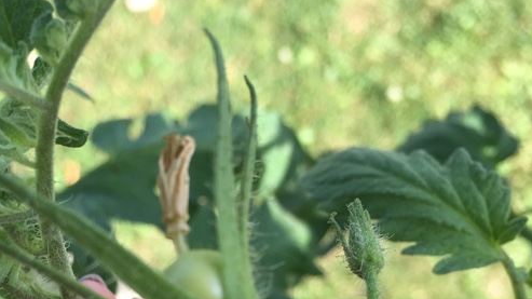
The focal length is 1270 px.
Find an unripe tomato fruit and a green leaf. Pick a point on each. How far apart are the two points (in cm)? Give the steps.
Unripe tomato fruit: at (200, 275), depth: about 13.6 cm
Green leaf: at (424, 202), depth: about 20.0 cm
Difference across the image: about 3.9 cm
Depth difference = 20.0 - 13.6 = 6.4 cm
Straight-line distance = sqrt(difference across the image^2 + depth difference^2) = sqrt(3.9^2 + 6.4^2) = 7.5 cm
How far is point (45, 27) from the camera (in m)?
0.145
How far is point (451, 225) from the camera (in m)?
0.199
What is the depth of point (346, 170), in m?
0.205
